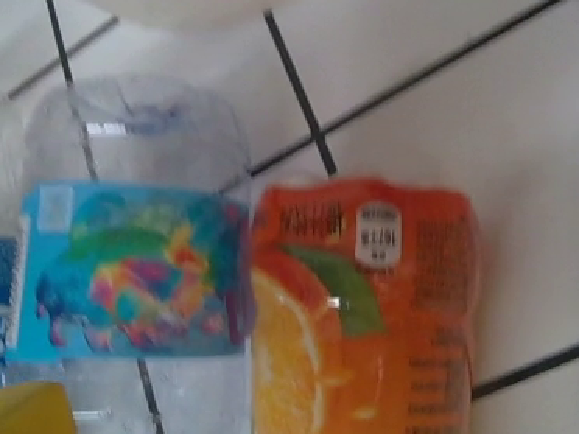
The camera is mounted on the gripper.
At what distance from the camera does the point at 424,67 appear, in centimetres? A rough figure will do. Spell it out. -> Twenty centimetres
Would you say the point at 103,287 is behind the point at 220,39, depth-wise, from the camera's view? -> No
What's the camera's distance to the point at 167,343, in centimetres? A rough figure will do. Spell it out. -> Seventeen centimetres
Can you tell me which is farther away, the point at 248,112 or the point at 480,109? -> The point at 248,112
